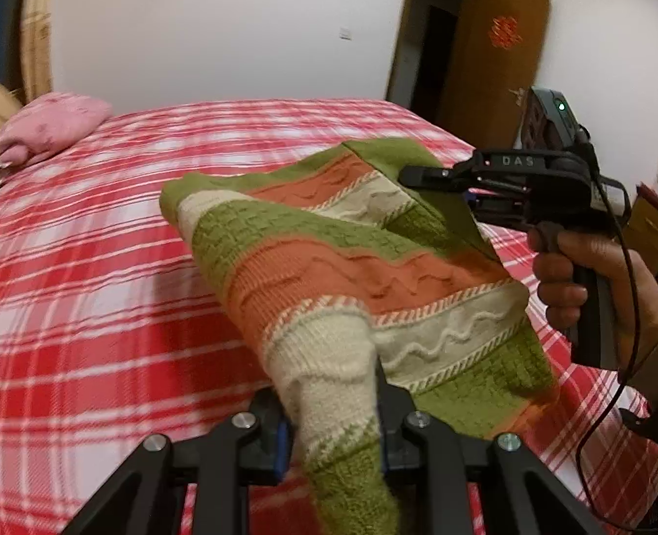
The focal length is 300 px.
1. Estimate the real-world distance between the spot at pixel x=538, y=204 and the spot at pixel x=337, y=45. (in centimetres)
221.3 cm.
2. What depth does the camera see the spot at pixel x=246, y=292 at? (in centimetres)
11.3 cm.
3. What is the distance between the camera and the spot at pixel x=337, y=45? (in centimetres)
173.9 cm.
4. What's the distance to the spot at pixel x=308, y=305 from the camera position? (in centimetres)
10.1 cm.
5. What distance separates the spot at pixel x=538, y=204 from the camera? (in centimetres)
18.4 cm.
6. Depth reading at the spot at pixel x=510, y=159? (in centimetres)
15.5 cm.
7. Depth estimate for the spot at pixel x=395, y=416, please. (in centimetres)
8.1 cm.
8. depth from camera for the spot at pixel x=559, y=210
(in centimetres)
16.2 cm.
